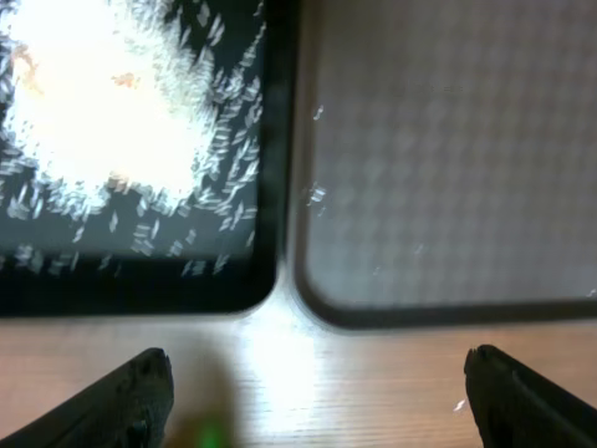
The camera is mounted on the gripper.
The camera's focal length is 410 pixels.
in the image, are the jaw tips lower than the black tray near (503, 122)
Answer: yes
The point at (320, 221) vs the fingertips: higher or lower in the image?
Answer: higher
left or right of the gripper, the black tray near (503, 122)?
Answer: right
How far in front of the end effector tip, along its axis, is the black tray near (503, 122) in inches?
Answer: about 7.4 in
